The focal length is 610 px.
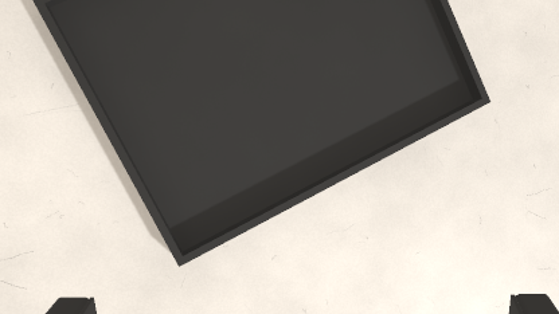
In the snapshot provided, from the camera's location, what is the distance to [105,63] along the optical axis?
232 millimetres

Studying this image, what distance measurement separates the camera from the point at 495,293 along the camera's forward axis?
0.871ft

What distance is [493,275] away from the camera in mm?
265

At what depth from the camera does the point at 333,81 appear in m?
0.24

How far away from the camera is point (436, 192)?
258 mm

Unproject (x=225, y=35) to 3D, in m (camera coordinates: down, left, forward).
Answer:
(-0.047, 0.021, 0.238)

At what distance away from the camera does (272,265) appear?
0.816 feet

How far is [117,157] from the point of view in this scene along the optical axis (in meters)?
0.24

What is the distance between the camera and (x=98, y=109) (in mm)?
224
